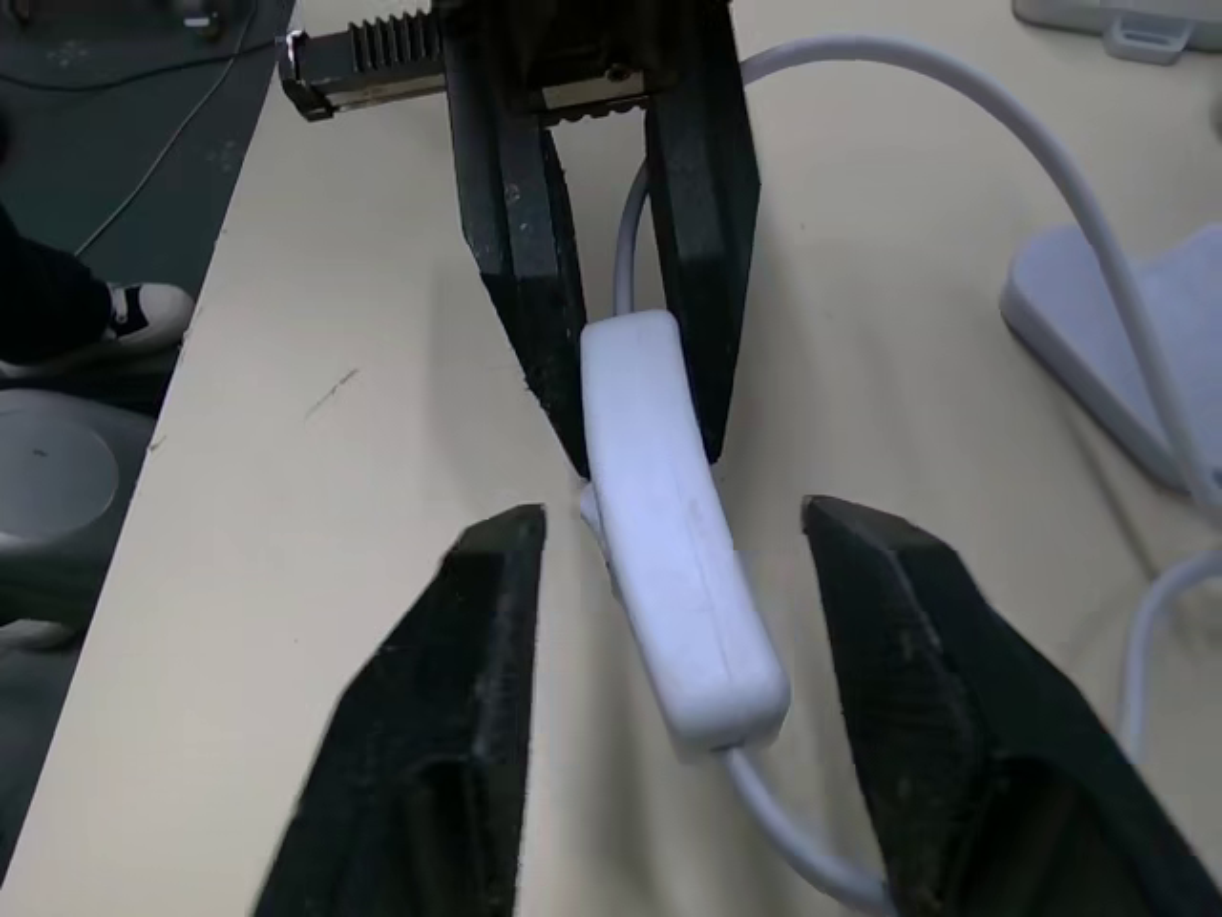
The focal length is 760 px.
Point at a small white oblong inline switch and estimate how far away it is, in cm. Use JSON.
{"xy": [718, 679], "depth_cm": 7.9}
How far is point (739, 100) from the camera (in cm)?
11.6
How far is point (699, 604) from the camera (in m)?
0.082
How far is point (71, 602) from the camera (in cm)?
31.9
